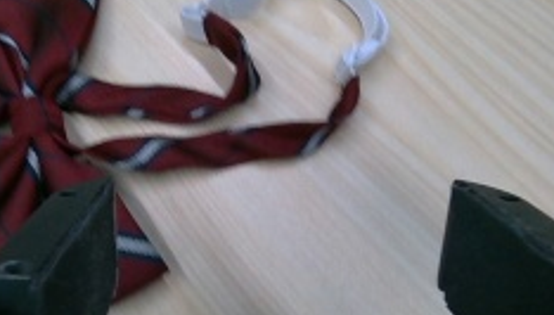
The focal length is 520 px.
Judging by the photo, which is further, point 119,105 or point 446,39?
point 446,39

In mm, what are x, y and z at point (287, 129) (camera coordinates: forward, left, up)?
(175, -3, 9)

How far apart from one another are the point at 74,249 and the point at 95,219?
0.010 m

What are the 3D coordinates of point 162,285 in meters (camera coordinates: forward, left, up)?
(0.157, 0.036, -0.040)

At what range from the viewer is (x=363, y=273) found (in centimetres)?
16.7

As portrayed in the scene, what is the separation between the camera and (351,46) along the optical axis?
0.207m

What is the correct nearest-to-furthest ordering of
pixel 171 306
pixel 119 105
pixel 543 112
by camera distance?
1. pixel 171 306
2. pixel 119 105
3. pixel 543 112

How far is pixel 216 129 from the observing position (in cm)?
18.3

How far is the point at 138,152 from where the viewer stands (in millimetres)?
166

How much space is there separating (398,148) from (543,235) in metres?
0.111

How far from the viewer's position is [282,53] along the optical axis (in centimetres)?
20.1

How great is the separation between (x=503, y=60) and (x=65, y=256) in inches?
7.62

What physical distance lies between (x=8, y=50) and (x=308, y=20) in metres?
0.114

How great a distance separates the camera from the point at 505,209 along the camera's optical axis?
8.8cm

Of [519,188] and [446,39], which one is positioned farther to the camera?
[446,39]

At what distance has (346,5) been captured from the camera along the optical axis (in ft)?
0.706

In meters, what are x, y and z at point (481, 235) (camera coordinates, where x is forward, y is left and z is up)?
(0.090, -0.034, -0.013)

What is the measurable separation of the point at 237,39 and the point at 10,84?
0.253 ft

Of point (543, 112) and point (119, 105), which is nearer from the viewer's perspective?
point (119, 105)

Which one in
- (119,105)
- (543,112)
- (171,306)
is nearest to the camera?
(171,306)

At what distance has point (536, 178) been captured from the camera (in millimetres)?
192

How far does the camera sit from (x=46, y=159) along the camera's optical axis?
153mm
